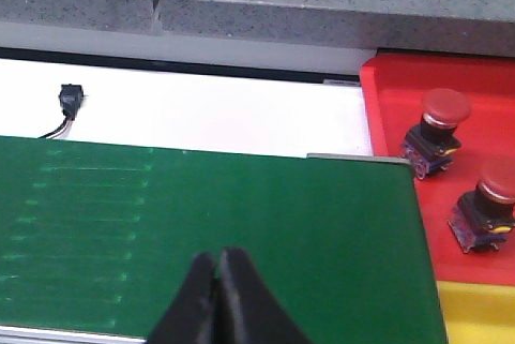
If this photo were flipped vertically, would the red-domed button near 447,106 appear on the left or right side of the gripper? Right
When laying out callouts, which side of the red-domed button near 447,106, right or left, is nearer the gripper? Left
